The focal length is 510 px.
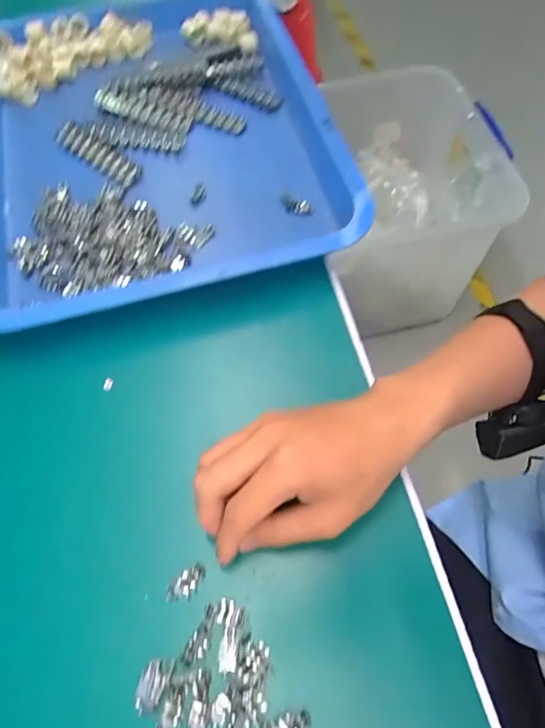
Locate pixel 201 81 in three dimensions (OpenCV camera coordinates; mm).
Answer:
(-76, -307, 563)

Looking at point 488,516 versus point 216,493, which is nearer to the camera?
point 216,493

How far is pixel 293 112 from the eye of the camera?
52.0 centimetres

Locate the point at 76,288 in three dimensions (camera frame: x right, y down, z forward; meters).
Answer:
(-0.162, -0.063, 0.434)

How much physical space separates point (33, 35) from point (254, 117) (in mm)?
277

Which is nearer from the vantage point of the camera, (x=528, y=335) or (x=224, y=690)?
(x=224, y=690)

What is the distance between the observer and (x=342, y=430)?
1.004 ft

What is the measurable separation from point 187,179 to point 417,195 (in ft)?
2.619

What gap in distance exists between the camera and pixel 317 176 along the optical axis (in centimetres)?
46.9

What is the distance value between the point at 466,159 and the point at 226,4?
22.18 inches

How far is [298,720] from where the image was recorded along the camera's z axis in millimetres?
284

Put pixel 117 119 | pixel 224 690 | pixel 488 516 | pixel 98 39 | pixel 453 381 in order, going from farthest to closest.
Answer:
pixel 98 39
pixel 117 119
pixel 488 516
pixel 453 381
pixel 224 690

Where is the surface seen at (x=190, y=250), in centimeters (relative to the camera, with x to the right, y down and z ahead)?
(-7.1, -10.0, 45.5)

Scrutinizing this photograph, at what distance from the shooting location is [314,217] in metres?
0.474

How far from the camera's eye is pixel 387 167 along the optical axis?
50.51 inches

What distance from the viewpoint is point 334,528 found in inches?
12.14

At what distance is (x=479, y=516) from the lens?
1.609ft

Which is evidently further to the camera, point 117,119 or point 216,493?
point 117,119

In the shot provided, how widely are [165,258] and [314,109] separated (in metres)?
0.210

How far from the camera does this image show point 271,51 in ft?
1.839

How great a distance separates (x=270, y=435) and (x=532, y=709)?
14.87 inches

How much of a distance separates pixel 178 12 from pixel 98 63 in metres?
0.118

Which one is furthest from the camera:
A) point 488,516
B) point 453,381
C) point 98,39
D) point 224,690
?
point 98,39
